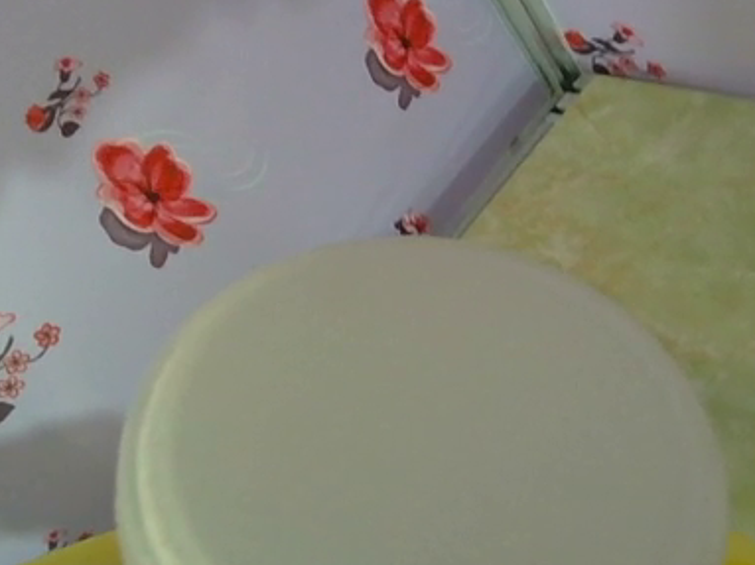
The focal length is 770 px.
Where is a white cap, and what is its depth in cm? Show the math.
Location: (420, 477)
Opposite edges: (121, 471), (722, 471)
Size in the image = 722 - 121 = 601 px
True size ≈ 4.6 cm
Distance = focal length · true size / size in the image = 770 · 4.6 / 601 = 5.9 cm
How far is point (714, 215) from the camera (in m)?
0.579
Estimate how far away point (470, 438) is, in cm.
6.0
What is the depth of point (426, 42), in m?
0.739
